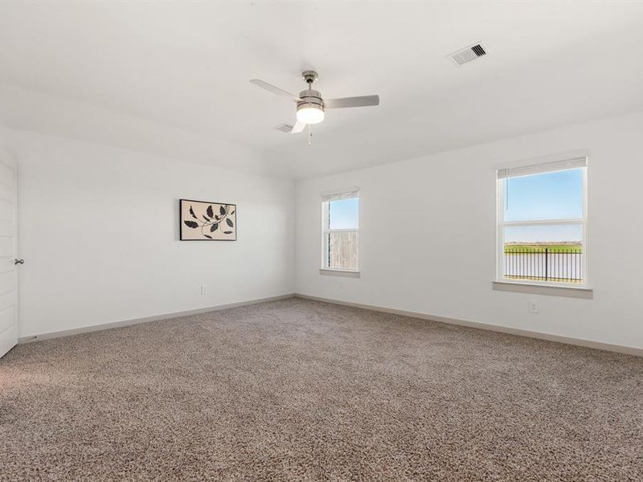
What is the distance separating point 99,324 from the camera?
429 centimetres

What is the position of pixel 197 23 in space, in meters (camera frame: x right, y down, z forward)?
(-0.87, -1.52, 2.37)

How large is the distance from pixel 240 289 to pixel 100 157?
279 cm

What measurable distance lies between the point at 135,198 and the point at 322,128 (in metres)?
2.70

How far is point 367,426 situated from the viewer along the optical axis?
201 cm

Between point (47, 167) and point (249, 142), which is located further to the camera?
point (249, 142)

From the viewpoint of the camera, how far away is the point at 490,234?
417 centimetres

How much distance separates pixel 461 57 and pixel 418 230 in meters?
2.53

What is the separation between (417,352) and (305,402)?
1494 mm

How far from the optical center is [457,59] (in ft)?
9.04

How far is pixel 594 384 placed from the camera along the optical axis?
8.41 feet

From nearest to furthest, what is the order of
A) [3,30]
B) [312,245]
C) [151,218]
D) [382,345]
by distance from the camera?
[3,30] → [382,345] → [151,218] → [312,245]

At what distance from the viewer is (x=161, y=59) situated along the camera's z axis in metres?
2.81

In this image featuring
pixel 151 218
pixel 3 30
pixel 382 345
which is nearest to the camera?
pixel 3 30

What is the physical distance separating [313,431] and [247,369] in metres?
1.16

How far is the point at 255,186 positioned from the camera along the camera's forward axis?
6.02 metres

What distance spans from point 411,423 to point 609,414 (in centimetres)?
130

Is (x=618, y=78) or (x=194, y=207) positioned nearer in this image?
(x=618, y=78)

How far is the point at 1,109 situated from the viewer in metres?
3.47

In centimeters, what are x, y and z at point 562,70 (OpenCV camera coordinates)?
(209, -148, 286)

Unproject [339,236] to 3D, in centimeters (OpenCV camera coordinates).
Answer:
(33, -8, 608)

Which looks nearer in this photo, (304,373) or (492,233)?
(304,373)

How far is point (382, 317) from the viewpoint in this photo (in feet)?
16.0
